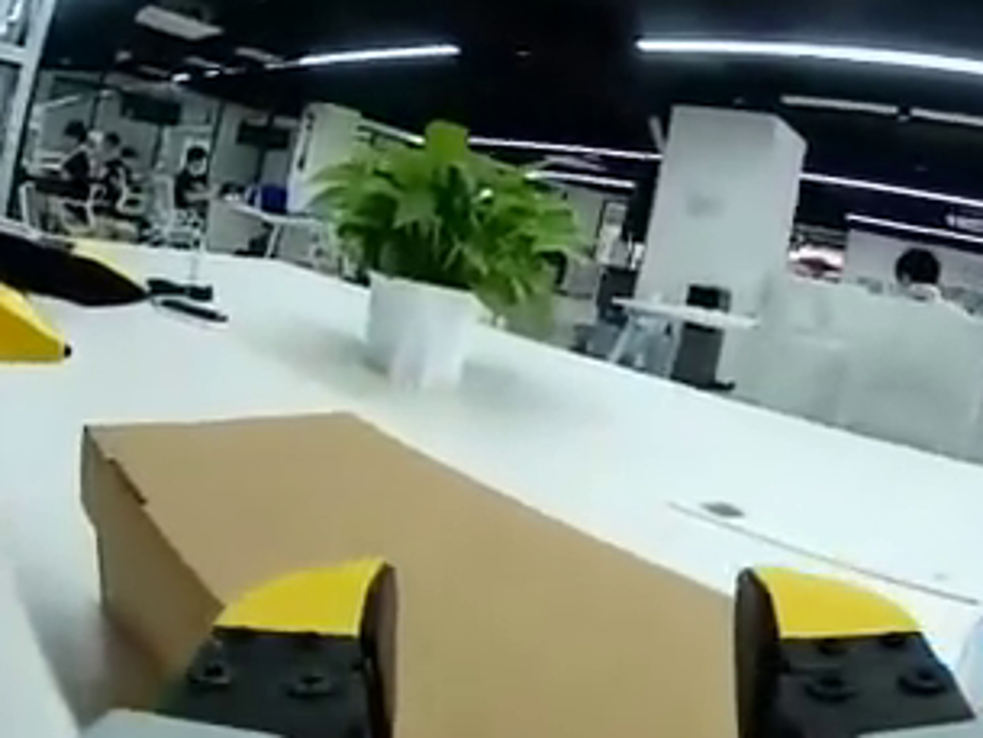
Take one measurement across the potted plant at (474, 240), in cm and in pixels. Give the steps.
True size ~ 26.9 cm
Endpoints: (370, 278), (567, 208)
Size in pixels = sqrt((567 - 370)**2 + (278 - 208)**2) = 209 px
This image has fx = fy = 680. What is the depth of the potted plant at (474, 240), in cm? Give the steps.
Distance from the camera = focal length * true size / size in pixels = 680 * 26.9 / 209 = 87.5 cm
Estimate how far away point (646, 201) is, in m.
5.715
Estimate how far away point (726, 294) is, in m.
5.424
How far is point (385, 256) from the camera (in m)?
0.837
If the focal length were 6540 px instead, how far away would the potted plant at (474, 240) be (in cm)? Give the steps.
Distance from the camera = focal length * true size / size in pixels = 6540 * 26.9 / 209 = 841.8 cm
